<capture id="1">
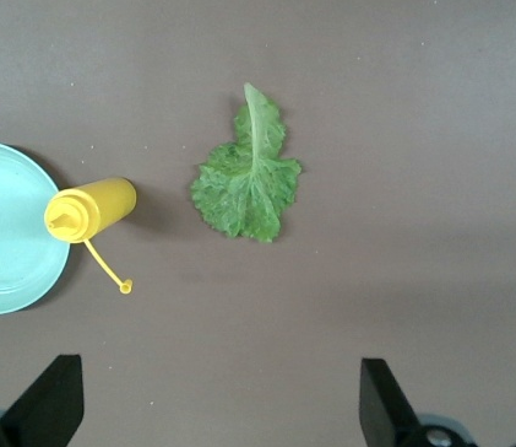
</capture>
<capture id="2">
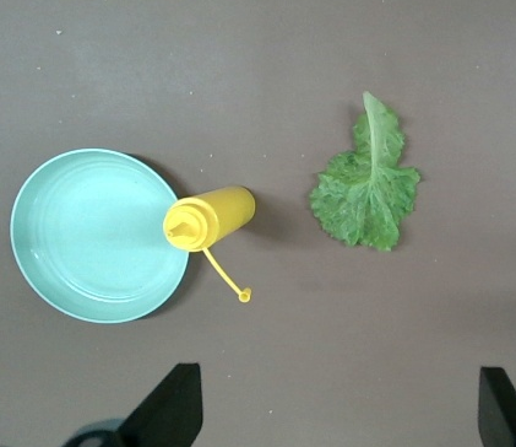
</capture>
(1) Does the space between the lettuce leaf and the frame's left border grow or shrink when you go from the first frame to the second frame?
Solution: grow
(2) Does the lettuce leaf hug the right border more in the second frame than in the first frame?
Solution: yes
